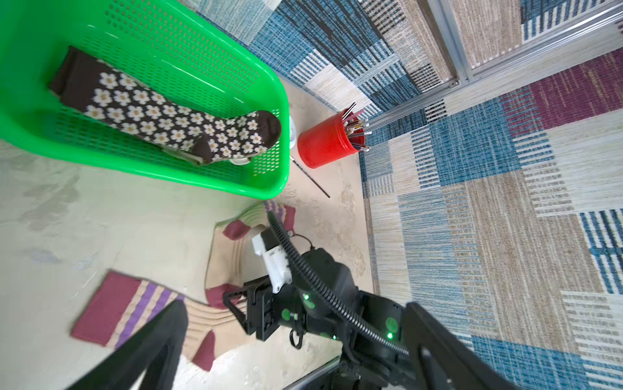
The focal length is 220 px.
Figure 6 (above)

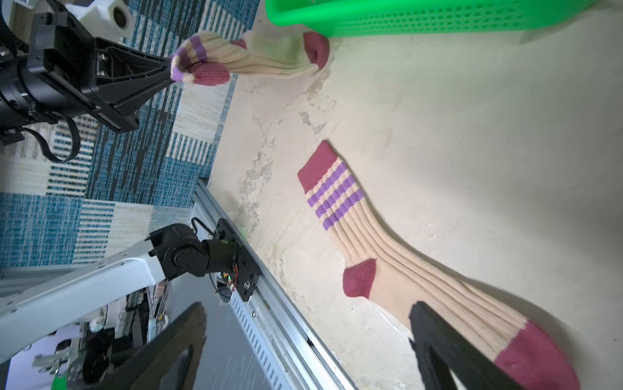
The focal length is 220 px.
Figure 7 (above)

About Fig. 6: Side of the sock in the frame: left.
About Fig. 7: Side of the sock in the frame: left.
